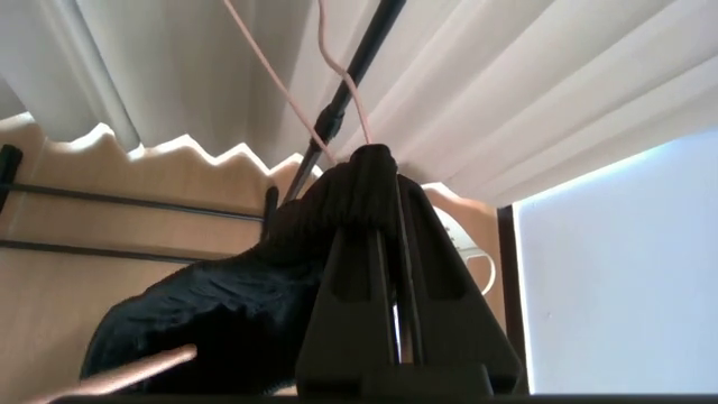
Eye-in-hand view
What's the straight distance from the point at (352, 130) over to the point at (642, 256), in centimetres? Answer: The distance is about 90.3 centimetres.
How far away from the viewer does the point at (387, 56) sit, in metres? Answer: Around 0.782 metres.
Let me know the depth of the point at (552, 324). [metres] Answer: That's 1.273 metres.
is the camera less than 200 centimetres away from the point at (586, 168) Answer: Yep
